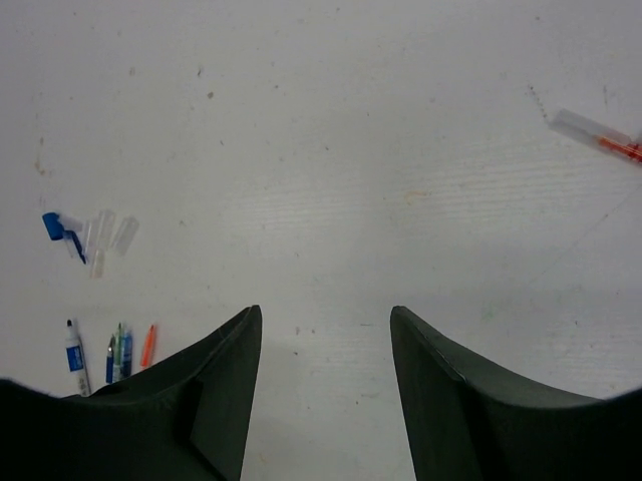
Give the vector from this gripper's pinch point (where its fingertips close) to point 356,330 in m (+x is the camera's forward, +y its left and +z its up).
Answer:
(0.173, -0.024, -0.050)

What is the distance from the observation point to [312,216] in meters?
0.332

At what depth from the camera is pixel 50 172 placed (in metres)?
0.465

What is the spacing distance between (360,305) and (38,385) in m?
0.448

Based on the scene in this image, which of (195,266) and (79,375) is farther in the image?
(79,375)

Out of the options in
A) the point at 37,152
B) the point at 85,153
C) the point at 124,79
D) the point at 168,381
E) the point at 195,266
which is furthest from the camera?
the point at 37,152

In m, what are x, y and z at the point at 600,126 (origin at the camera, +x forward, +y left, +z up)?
(0.249, -0.173, 0.077)

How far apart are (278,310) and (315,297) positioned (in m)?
0.039

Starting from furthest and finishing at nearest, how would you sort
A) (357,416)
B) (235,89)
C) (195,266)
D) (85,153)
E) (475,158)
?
(85,153)
(195,266)
(235,89)
(357,416)
(475,158)

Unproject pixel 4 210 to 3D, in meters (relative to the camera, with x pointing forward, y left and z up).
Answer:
(0.505, 0.420, 0.047)

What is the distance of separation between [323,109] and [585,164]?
0.194 m

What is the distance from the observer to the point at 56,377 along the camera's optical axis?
47.9 cm

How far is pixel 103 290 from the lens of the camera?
0.438 meters

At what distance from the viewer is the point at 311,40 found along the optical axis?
0.326 meters

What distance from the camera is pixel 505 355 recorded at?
0.279m

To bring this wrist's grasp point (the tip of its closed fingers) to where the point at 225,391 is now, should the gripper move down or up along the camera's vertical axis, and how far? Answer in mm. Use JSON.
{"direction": "down", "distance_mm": 18}

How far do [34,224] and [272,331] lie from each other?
353mm

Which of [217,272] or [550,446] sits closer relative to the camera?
[550,446]

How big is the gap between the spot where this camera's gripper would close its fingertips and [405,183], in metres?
0.175

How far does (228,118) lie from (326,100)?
0.099 m

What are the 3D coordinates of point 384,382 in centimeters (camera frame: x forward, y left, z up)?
(31.5, -4.4, -10.8)

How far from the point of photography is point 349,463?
0.330 metres

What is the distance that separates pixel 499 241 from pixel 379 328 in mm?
112

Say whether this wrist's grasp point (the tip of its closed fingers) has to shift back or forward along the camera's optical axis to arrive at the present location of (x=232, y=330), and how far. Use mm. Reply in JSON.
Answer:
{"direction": "back", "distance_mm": 37}

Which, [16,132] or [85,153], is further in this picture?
[16,132]

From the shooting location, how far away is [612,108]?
0.809 ft

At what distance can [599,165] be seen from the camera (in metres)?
0.251
